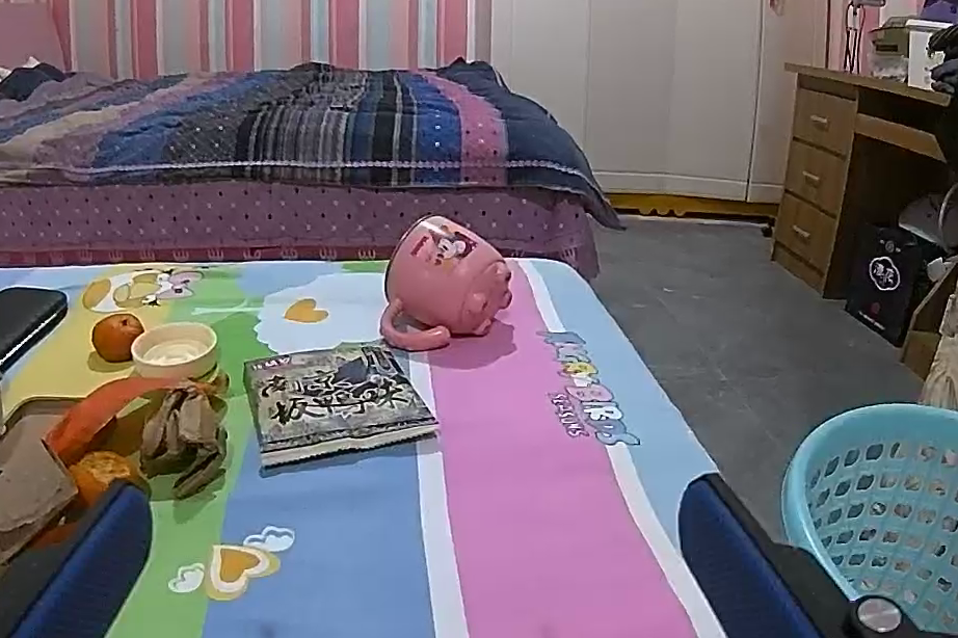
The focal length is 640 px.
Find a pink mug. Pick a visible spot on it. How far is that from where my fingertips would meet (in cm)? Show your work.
Where the fingertips would meet: at (417, 468), depth: about 12.9 cm
Pink mug: at (447, 277), depth: about 44.7 cm
Ahead = object depth - fingertip depth = 44.7 - 12.9 = 31.8 cm
Right of the fingertips: about 2.4 cm
Down from the fingertips: about -4.6 cm
Total distance = sqrt(ahead^2 + right^2 + down^2) = sqrt(31.8^2 + 2.4^2 + (-4.6)^2) = 32.2 cm
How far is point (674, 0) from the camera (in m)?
2.299
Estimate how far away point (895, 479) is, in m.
0.338
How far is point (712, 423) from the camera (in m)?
1.209
